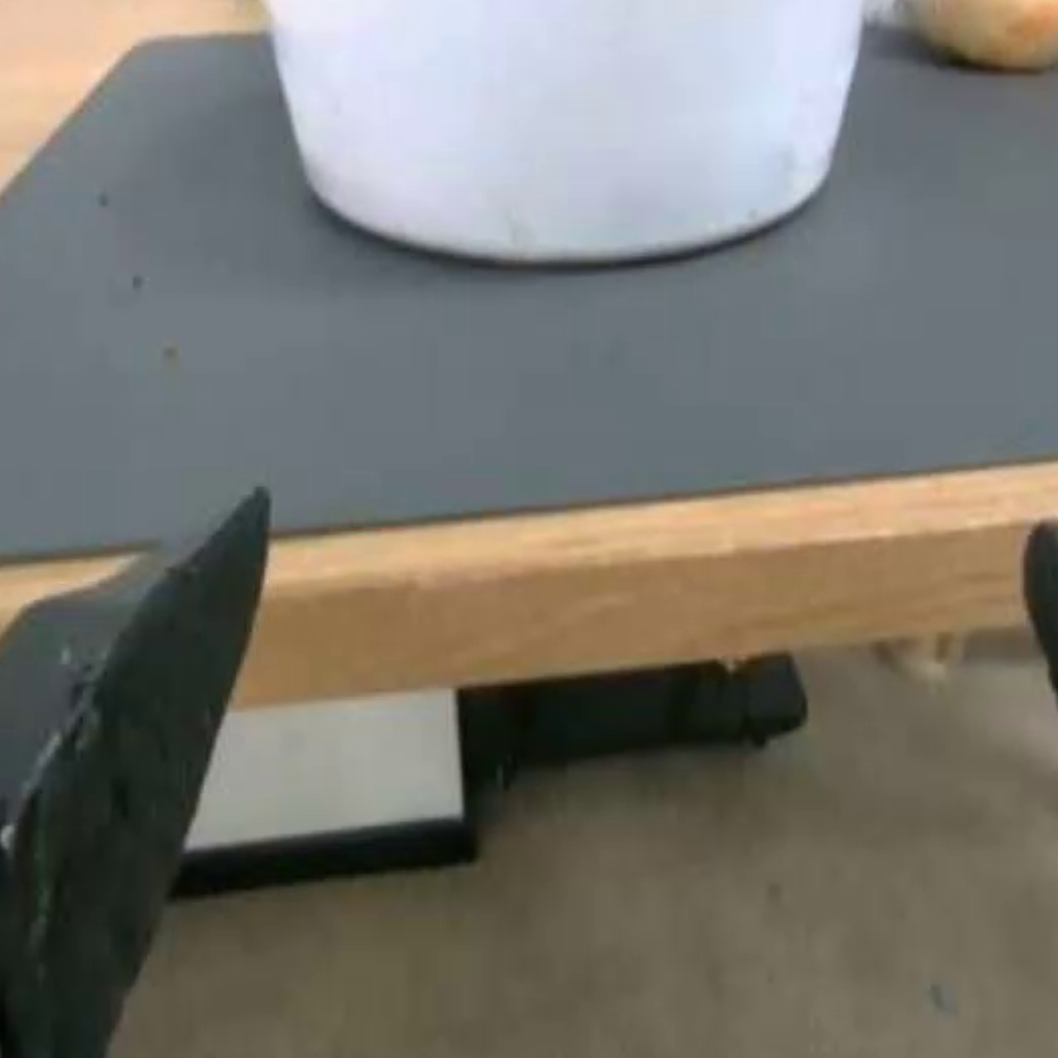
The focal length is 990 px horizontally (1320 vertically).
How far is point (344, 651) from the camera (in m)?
0.200
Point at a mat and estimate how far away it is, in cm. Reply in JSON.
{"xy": [1014, 289], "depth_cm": 27.7}
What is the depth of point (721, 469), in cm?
21.6
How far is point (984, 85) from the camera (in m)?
0.427
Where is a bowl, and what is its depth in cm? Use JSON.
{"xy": [566, 25], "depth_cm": 24.8}
